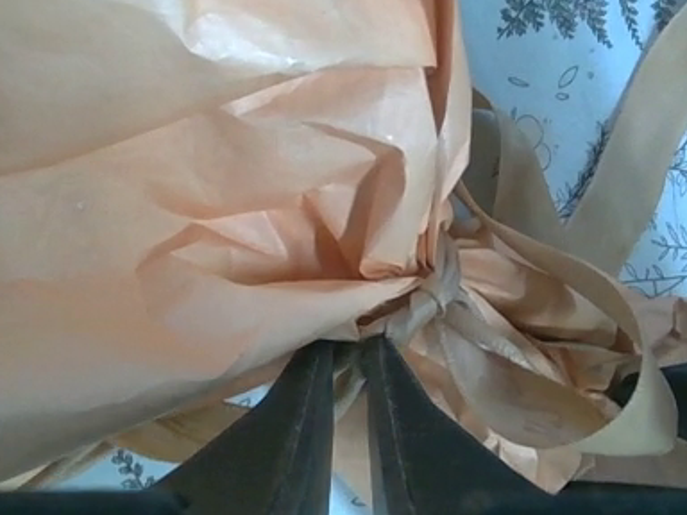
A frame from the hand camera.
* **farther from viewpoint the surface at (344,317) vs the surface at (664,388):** the surface at (664,388)
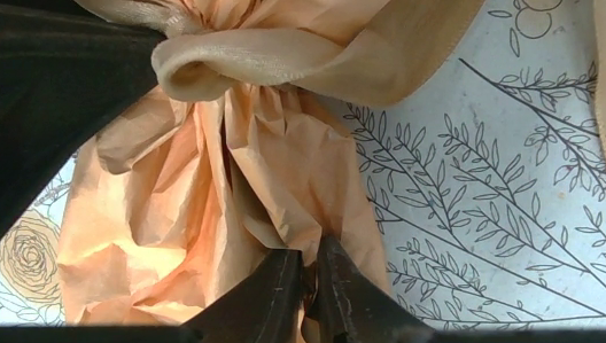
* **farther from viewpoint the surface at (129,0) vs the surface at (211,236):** the surface at (211,236)
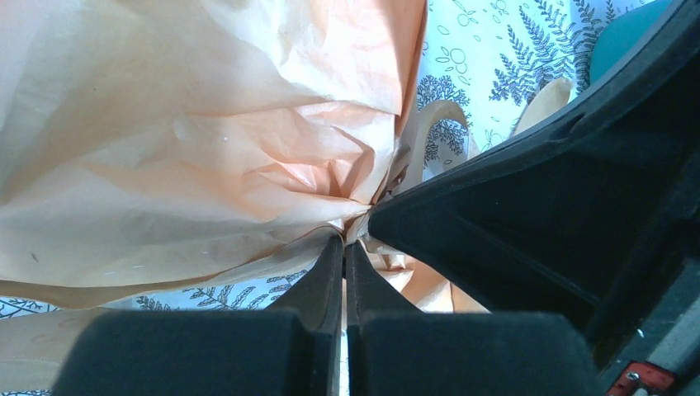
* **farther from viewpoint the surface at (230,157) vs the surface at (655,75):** the surface at (230,157)
